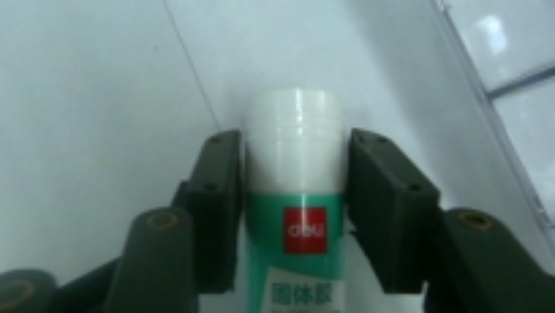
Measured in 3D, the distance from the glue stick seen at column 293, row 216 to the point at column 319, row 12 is 0.069 meters.
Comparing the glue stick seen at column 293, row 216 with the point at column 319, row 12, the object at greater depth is the point at column 319, row 12.
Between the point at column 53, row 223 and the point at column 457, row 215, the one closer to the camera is the point at column 457, row 215.
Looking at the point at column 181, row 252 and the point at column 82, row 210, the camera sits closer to the point at column 181, row 252.
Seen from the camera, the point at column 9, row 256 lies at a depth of 0.106 meters.
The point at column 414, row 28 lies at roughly 0.114 meters from the camera.
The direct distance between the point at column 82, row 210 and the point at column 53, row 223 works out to 0.009 meters.
